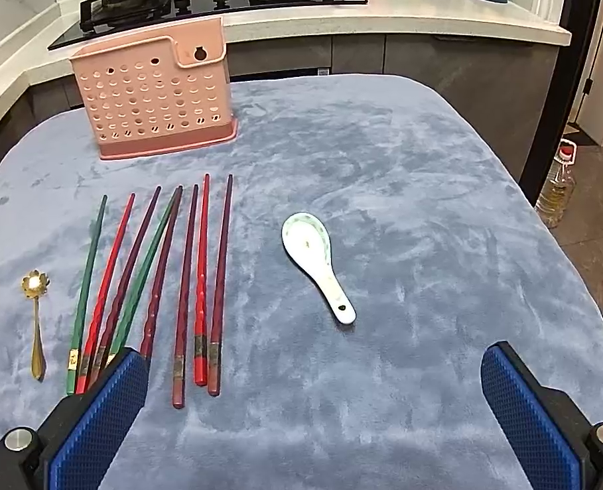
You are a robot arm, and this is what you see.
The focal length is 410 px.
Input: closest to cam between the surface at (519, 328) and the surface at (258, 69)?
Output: surface at (519, 328)
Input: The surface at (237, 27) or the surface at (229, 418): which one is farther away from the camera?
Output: surface at (237, 27)
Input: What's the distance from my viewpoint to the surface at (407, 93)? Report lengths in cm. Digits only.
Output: 59.0
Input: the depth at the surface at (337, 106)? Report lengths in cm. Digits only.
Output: 54.8
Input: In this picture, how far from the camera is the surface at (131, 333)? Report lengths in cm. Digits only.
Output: 31.1
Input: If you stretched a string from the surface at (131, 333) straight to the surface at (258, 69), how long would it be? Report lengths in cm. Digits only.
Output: 69.2
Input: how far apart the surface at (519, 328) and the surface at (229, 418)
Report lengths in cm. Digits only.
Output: 22.9
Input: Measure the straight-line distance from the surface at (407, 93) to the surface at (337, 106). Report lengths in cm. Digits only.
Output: 12.7
